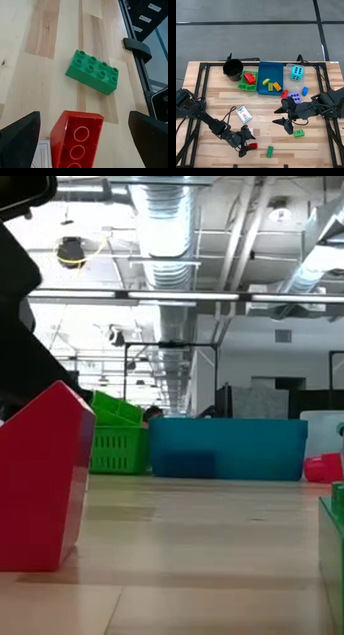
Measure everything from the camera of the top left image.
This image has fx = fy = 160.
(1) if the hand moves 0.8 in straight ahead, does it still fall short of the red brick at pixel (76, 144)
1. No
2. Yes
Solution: 1
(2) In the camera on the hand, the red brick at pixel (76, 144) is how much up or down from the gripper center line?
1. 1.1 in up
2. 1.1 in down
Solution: 2
